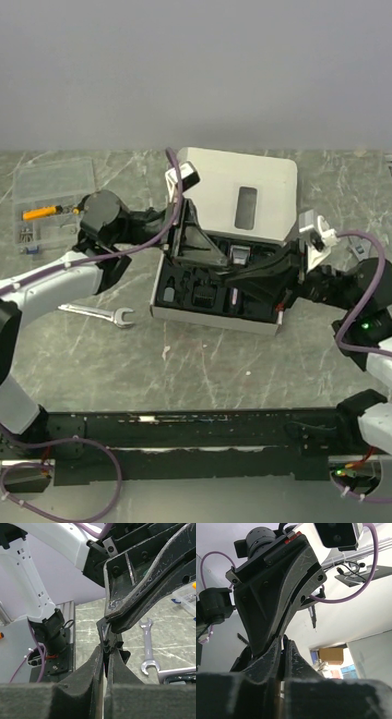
Estimate the camera's range to the small black comb attachment seen at (115, 643).
[1] 14 cm
[2] 3 cm
[3] 7 cm
[1]
